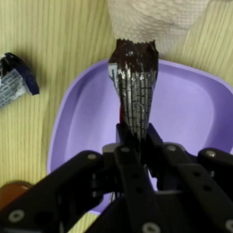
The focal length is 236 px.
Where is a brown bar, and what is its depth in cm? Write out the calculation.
Pixel: (137, 87)
Opposite edges: (129, 131), (134, 42)
Size in the image = √((134 - 129)² + (131 - 42)²) = 89 px
True size ≈ 5.4 cm
Depth = focal length · true size / size in the image = 236 · 5.4 / 89 = 14.3 cm
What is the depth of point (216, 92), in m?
0.236
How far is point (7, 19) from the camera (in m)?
0.214
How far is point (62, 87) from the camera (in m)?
0.242
